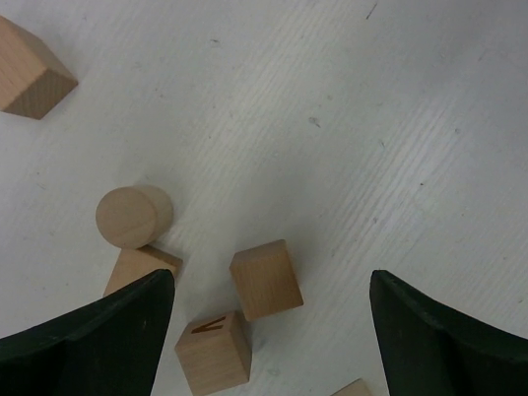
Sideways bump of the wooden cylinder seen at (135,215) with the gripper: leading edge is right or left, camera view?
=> left
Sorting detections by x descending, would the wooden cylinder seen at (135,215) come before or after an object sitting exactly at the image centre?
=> after
